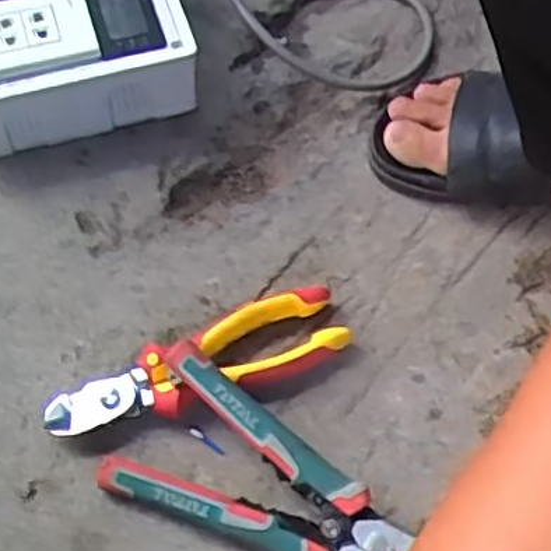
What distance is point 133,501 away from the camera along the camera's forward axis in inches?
20.47

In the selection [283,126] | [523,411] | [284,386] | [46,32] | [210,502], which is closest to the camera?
[523,411]

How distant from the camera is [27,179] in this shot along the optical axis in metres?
0.644

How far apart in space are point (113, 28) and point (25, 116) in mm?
96

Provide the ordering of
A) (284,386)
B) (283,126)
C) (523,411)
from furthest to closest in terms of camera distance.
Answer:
(283,126), (284,386), (523,411)

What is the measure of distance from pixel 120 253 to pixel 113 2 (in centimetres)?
20.5

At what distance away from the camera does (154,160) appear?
658 mm

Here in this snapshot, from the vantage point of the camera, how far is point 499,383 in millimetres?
573

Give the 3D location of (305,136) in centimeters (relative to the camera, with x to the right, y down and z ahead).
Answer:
(2.5, -11.4, 68.0)

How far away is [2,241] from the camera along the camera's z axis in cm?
60.9

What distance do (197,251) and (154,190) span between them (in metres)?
0.065

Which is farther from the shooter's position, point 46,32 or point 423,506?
point 46,32

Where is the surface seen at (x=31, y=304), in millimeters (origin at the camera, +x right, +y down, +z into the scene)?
(-175, 21, 587)

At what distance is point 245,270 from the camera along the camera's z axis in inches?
23.65

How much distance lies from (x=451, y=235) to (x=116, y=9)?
313 mm

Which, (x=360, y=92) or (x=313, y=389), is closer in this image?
(x=313, y=389)

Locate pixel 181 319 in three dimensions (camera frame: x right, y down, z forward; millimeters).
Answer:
(-67, 31, 586)

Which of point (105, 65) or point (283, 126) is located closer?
point (105, 65)

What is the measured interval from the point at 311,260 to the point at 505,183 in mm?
150

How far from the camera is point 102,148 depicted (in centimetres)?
66.6

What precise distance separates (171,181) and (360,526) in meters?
0.299

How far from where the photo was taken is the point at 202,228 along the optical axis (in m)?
0.627

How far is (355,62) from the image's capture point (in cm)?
71.1
